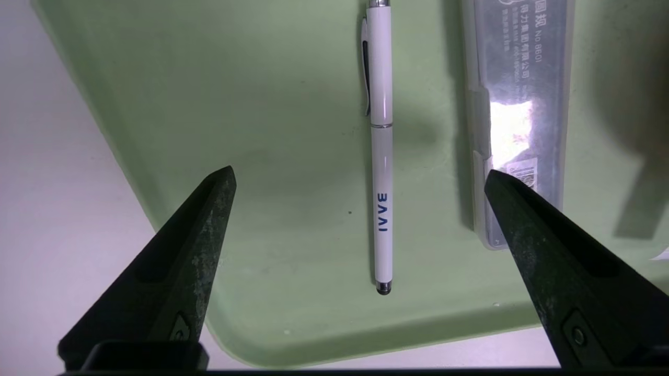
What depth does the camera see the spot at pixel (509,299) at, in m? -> Around 0.189 m
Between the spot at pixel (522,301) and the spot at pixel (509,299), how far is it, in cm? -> Around 0.8 cm
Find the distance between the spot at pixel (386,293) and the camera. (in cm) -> Around 17.9 cm
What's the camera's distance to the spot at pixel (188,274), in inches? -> Around 3.2 in
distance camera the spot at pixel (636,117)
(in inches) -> Around 5.8 in
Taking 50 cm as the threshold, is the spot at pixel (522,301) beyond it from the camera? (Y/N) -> N
